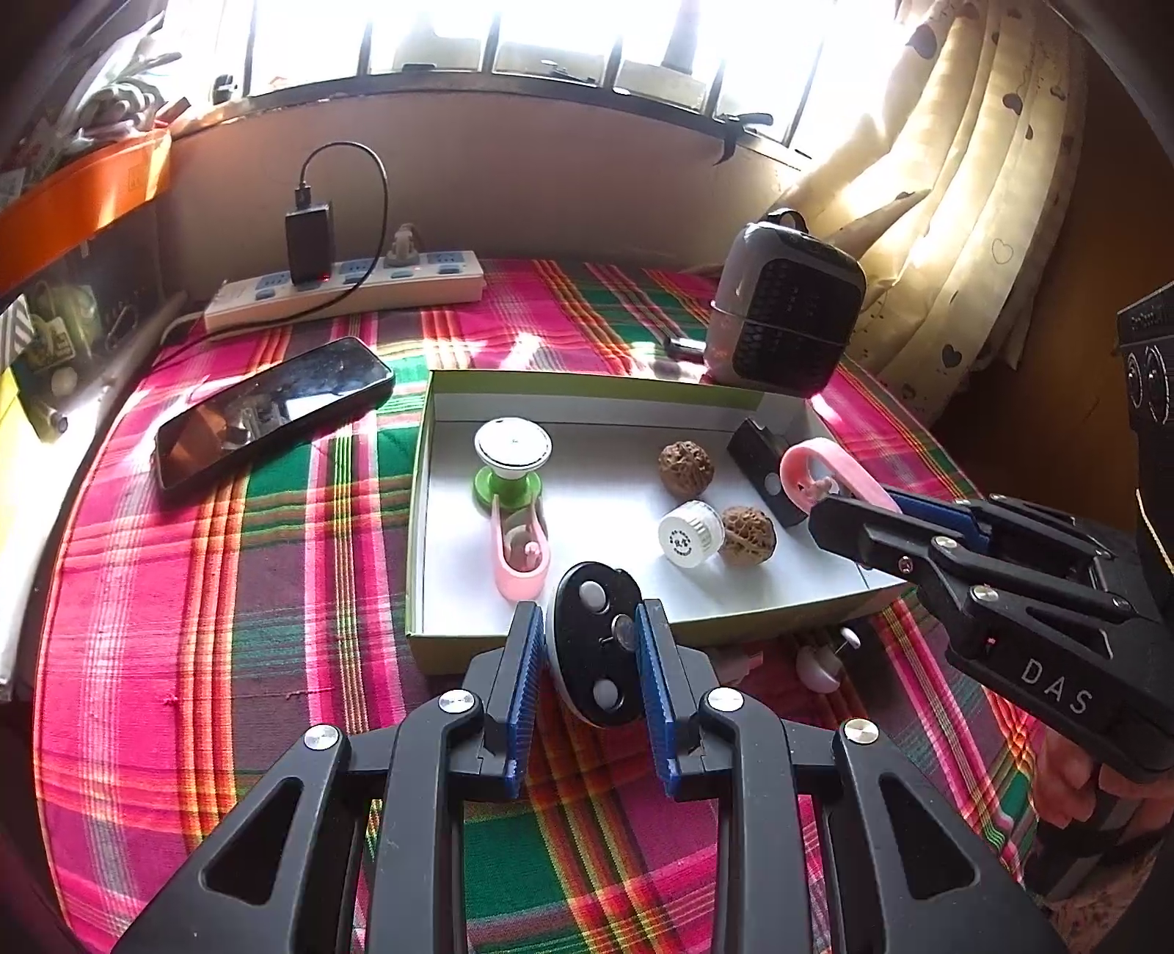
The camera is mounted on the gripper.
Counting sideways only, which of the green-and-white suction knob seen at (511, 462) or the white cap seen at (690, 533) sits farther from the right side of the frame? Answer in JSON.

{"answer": "the green-and-white suction knob"}

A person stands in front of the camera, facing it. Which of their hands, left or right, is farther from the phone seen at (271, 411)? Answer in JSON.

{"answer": "left"}

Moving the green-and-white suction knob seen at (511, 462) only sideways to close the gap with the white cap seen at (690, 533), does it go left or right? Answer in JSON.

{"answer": "right"}

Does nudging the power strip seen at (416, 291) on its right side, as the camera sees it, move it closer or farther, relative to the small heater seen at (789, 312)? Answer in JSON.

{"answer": "farther"}

